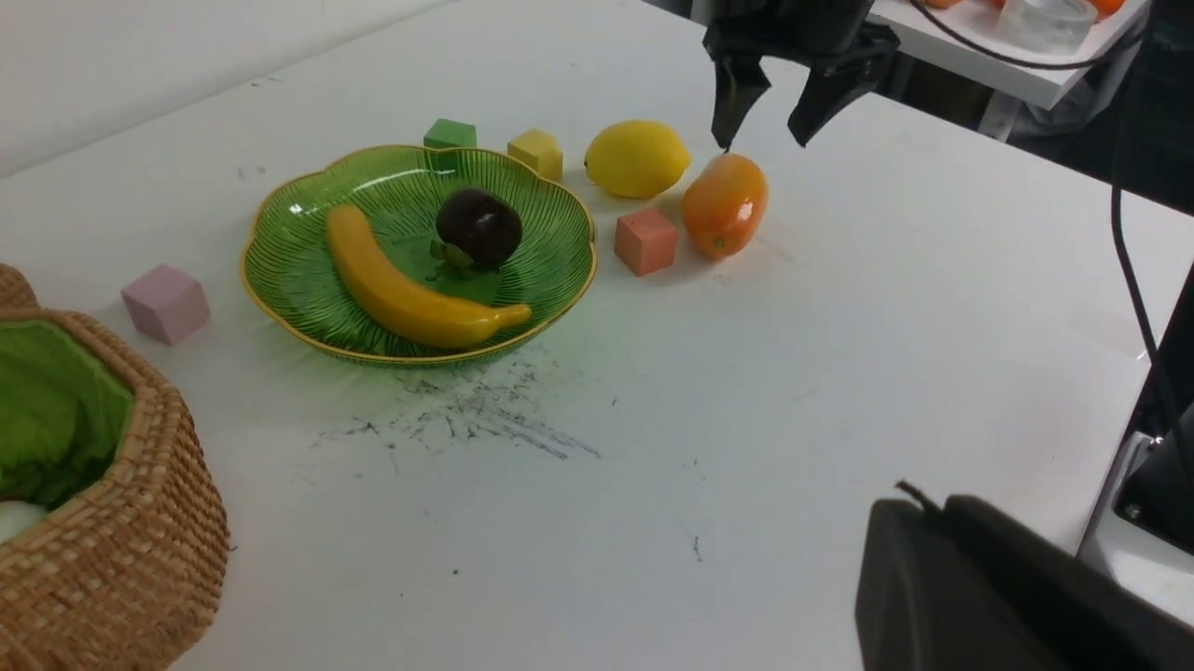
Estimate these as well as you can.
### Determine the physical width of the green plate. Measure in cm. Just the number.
24

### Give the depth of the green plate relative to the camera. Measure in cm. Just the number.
66

